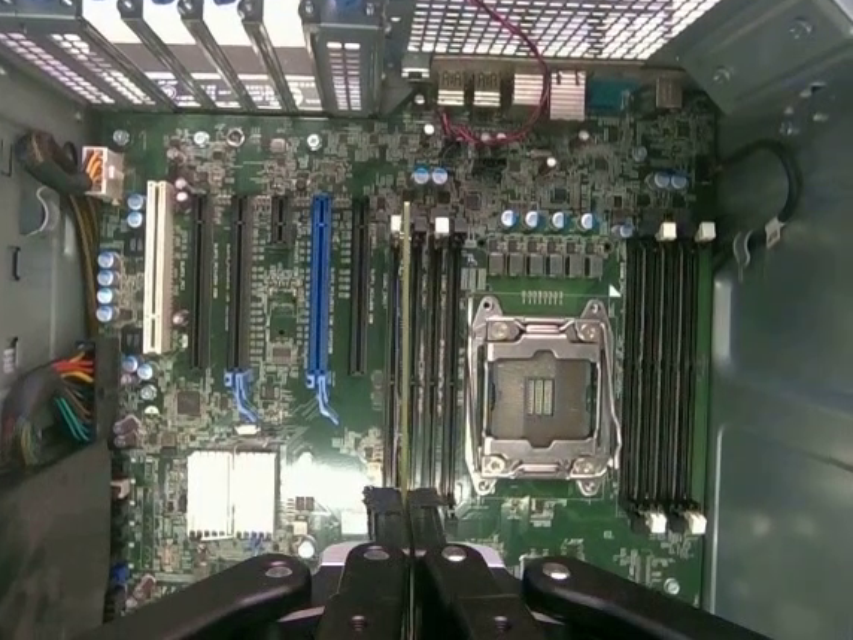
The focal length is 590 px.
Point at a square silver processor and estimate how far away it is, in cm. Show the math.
Location: (540, 400)
Endpoints: (541, 477), (544, 317)
Apparent span = √((544 - 541)² + (477 - 317)²) = 160 px
Actual span ≈ 8.3 cm
Distance = focal length · actual span / apparent span = 590 · 8.3 / 160 = 30.6 cm
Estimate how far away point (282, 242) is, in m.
0.30
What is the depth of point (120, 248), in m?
0.30
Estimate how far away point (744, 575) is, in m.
0.28
